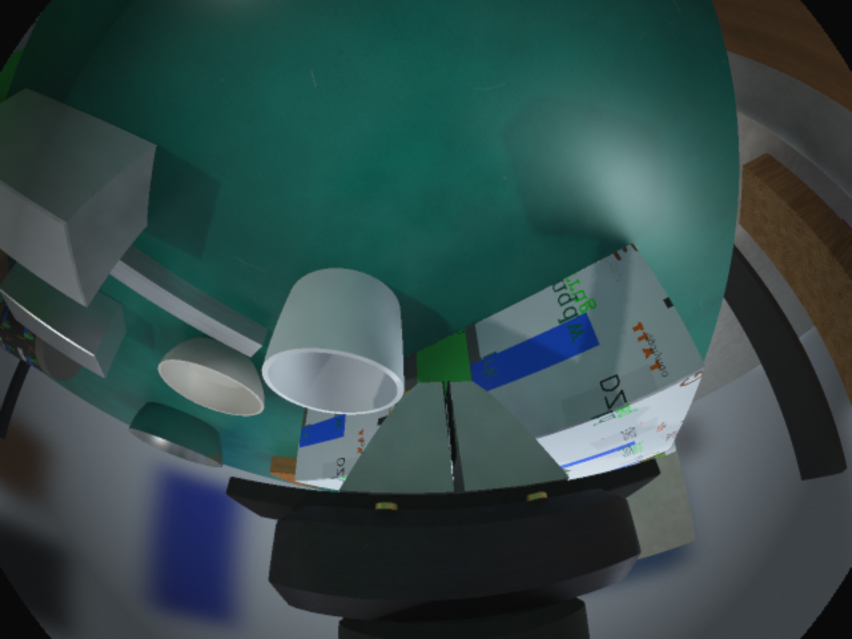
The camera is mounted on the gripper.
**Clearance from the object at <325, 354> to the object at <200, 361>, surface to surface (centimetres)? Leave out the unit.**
5

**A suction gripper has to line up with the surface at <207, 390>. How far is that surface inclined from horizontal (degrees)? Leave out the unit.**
65

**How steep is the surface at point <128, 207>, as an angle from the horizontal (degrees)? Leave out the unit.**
90

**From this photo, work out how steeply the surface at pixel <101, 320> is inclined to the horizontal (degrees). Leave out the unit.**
90

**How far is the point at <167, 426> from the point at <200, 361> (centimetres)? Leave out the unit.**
22

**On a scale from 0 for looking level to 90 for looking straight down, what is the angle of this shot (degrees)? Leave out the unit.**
39

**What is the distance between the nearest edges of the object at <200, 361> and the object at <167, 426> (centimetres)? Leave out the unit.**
14

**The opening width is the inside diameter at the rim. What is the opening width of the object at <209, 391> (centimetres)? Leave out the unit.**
8

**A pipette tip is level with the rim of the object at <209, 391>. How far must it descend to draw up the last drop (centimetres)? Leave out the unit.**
2

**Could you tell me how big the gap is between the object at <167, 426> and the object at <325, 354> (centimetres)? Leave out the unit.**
26

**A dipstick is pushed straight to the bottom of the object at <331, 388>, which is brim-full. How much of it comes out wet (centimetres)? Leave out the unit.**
4

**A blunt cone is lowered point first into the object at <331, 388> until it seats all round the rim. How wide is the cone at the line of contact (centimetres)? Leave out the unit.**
5

